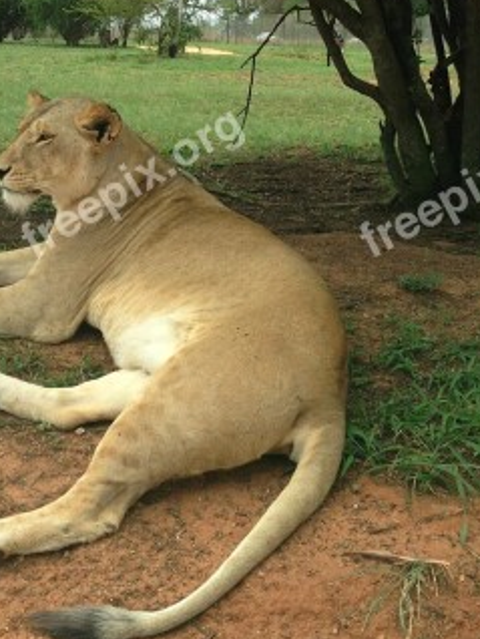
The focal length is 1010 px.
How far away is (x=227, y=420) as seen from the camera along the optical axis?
3191 mm

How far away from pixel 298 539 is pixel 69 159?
2263mm

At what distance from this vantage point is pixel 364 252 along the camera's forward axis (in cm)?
568

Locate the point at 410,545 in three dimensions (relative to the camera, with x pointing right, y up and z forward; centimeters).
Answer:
(50, -66, 302)

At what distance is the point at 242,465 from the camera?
3316 millimetres

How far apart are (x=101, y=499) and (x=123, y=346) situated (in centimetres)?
102

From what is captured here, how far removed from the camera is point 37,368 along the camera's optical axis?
13.7ft

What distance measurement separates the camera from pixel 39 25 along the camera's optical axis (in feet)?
144

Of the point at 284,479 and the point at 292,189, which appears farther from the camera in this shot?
the point at 292,189

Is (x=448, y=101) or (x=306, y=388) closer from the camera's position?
(x=306, y=388)

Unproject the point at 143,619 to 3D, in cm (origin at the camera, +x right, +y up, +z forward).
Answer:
(-26, -79, 269)

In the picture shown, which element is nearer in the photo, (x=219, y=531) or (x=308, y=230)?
(x=219, y=531)

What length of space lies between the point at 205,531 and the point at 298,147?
855 cm

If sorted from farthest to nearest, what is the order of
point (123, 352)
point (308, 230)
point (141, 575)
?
point (308, 230)
point (123, 352)
point (141, 575)

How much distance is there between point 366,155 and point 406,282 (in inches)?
234

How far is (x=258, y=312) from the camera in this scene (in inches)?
140

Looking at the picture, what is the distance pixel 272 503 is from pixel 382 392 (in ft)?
3.16

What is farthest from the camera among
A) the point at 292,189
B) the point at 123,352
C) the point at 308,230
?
the point at 292,189

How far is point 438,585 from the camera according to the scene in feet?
9.44

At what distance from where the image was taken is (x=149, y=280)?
4215mm

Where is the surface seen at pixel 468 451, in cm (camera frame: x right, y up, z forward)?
(79, -45, 354)

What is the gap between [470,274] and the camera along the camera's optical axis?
5192 mm

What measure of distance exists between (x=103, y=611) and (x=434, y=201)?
506cm
